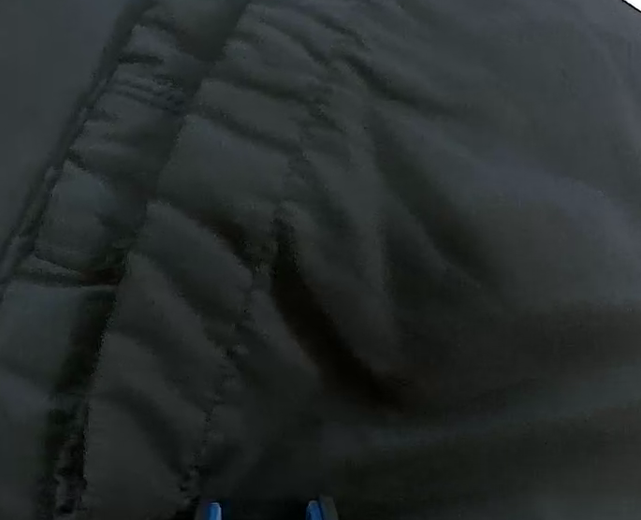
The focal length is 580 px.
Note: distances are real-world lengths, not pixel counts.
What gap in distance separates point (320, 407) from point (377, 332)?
1.9cm

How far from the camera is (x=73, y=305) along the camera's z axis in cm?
11.4

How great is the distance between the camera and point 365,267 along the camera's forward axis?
11.6 cm

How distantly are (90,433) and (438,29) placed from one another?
0.121m

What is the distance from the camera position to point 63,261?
0.118 metres

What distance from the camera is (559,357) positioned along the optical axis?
0.117m

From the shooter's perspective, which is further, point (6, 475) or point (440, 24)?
point (440, 24)

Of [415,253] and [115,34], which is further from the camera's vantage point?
[115,34]

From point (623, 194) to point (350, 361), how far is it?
3.19 inches

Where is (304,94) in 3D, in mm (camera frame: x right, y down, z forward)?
(-3, -36, 121)

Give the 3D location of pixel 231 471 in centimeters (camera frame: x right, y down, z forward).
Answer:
(-1.8, 4.3, 11.0)

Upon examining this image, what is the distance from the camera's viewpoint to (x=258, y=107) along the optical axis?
12.0cm

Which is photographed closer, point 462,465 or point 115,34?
point 462,465

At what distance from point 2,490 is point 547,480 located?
119mm

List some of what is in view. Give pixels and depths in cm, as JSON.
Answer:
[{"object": "black pants", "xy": [450, 217], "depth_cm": 11.9}]

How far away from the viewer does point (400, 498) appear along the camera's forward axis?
0.113 meters

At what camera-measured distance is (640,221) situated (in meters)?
0.128

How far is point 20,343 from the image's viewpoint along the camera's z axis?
0.109 metres
